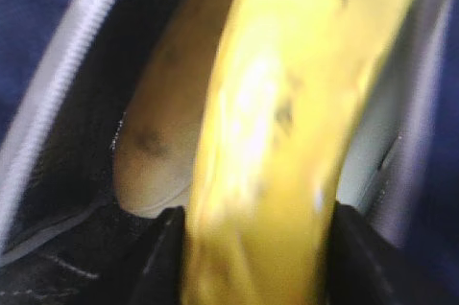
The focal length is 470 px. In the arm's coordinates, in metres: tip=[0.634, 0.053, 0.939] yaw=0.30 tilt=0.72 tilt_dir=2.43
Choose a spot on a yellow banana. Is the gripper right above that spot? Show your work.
Yellow banana: pixel (277, 159)
Where the gripper would land: (256, 239)
Offset right in the picture ≈ 0.017 m
Offset up in the picture ≈ 0.017 m
Picture right, in the arm's axes = (cos(yaw), sin(yaw)) = (cos(0.30), sin(0.30)) = (0.955, 0.296)
Picture up, in the arm's axes = (-sin(yaw), cos(yaw)) = (-0.296, 0.955)
Move = offset right × picture right + offset up × picture up = 0.017 × (0.955, 0.296) + 0.017 × (-0.296, 0.955) = (0.011, 0.021) m
New position = tip + move = (0.634, 0.053) + (0.011, 0.021) = (0.645, 0.074) m
Distance to move = √(0.011² + 0.021²) = 0.024 m
Lined up (within 0.02 m)? 0.024 ≥ 0.02, so no
